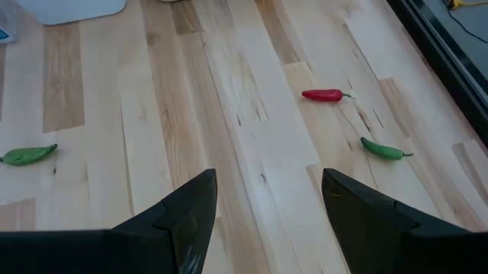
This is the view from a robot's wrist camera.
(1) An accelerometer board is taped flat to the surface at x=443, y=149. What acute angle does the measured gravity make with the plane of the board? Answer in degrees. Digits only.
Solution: 90
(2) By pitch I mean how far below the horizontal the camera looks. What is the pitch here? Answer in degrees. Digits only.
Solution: 67
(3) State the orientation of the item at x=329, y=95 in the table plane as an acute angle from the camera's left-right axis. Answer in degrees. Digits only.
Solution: 1
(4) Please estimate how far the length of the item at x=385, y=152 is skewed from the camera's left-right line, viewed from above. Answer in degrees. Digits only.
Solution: 23
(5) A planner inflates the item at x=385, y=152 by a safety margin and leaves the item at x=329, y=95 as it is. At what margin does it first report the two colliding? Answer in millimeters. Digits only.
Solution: 57
